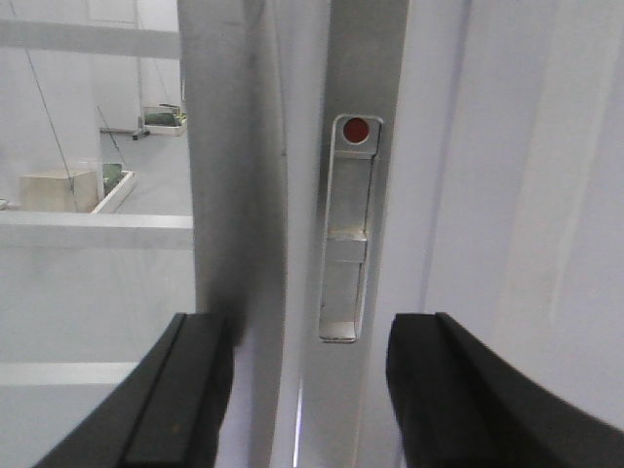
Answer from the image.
How far off is the grey vertical handle bar at (235,195) from whoever took this picture? Report lengths in inches. No need to be exact. Write numbers in words.
Answer: Six inches.
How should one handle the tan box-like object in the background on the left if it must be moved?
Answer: It should be supported from beneath and kept level while being lifted, in case it has contents that may shift.
How far from point (516,94) is point (210,97)? Report lengths in inches. No need to be exact. Write numbers in words.
Answer: Six inches.
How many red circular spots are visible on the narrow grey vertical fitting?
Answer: There is one red circular spot on the fitting.
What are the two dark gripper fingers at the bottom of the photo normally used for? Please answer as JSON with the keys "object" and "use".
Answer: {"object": "gripper fingers", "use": "grasping and holding objects"}
